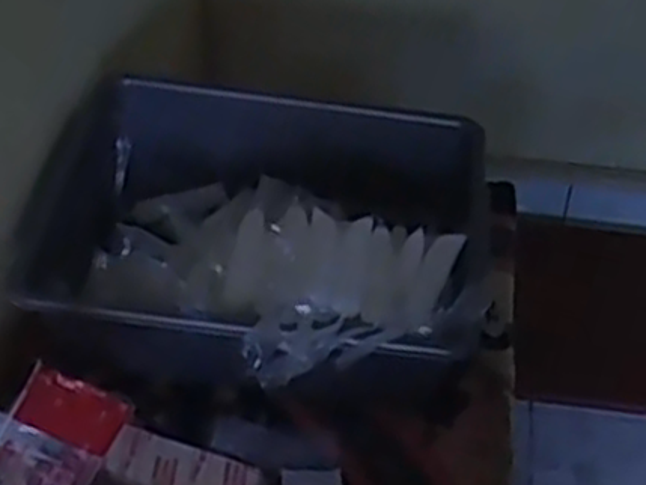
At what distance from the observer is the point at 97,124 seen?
1.032 m

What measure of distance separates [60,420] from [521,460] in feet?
3.301

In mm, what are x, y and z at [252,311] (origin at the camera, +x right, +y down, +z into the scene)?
(-56, 54, 826)

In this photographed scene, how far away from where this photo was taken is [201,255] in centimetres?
89.6

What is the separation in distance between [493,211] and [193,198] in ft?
1.002

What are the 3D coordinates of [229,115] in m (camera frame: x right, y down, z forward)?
(-0.091, -0.124, 1.022)

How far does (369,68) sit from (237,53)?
219 mm

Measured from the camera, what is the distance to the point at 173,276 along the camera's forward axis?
2.858 ft

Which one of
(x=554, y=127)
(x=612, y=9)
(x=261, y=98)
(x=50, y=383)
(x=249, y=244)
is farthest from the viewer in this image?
(x=554, y=127)

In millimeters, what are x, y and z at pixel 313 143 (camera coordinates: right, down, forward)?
(-9, -98, 1038)

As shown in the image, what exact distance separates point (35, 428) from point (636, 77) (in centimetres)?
96.0

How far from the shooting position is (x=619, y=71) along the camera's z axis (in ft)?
4.521

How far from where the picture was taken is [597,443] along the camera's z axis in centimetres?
158.4

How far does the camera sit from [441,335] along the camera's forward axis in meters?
0.819

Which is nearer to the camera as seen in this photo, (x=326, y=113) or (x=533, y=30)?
(x=326, y=113)

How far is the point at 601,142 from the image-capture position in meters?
1.554

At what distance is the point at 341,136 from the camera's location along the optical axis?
1.024 metres

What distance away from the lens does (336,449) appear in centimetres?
87.1

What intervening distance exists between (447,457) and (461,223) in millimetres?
276

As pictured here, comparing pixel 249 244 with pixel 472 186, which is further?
pixel 472 186

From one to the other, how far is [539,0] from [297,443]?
0.714m

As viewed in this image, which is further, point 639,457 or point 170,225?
point 639,457

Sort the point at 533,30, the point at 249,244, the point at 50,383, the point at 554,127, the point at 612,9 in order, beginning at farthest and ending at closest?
the point at 554,127 > the point at 533,30 > the point at 612,9 > the point at 249,244 > the point at 50,383
